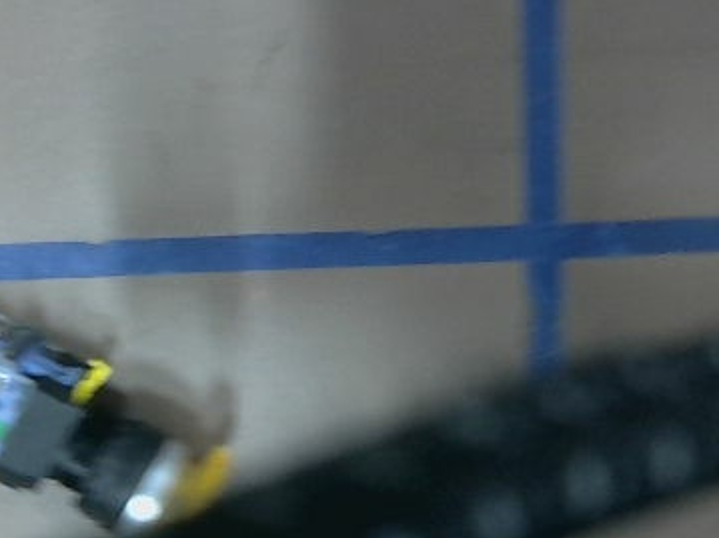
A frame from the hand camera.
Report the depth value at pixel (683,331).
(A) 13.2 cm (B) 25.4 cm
B
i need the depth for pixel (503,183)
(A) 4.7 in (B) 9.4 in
B
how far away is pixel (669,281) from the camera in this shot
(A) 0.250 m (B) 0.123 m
A
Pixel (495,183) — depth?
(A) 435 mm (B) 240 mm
B
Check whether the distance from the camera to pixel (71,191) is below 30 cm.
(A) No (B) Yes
B
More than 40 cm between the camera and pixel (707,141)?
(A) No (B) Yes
A
